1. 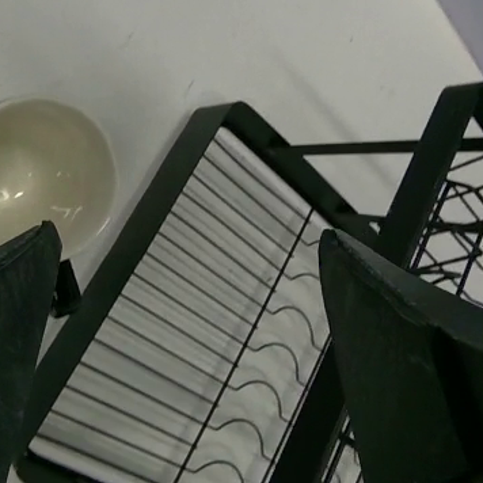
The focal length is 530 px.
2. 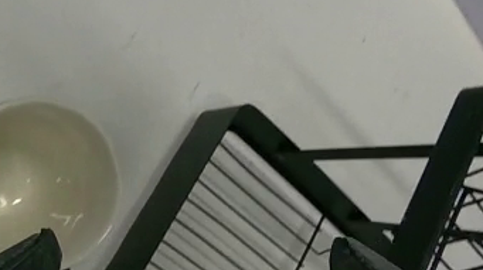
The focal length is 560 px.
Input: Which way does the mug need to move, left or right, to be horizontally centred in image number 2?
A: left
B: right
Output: B
